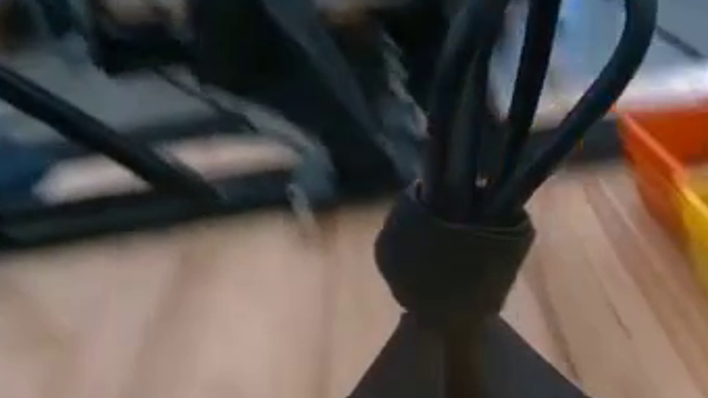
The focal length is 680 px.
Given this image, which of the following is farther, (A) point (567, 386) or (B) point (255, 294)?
(B) point (255, 294)

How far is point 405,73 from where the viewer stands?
28.4 cm

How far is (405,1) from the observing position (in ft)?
0.873

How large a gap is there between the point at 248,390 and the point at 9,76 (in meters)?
0.336

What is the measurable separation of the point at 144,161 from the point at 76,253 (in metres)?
0.109

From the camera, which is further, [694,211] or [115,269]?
[115,269]

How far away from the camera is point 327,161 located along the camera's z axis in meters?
0.633

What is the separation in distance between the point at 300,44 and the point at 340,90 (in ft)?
0.064

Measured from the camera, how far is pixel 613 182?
0.561 meters

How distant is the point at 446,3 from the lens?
253mm

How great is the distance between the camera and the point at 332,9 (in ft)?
0.841

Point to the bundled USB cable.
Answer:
(519, 63)

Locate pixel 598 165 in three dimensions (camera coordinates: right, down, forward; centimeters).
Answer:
(21.5, -2.9, 58.6)

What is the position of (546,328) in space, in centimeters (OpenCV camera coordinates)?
(12.2, 8.2, 42.1)

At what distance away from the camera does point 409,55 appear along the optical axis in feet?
0.916

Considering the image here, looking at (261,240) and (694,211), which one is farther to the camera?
(261,240)

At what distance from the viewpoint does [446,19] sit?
254mm

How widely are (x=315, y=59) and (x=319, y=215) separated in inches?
15.29
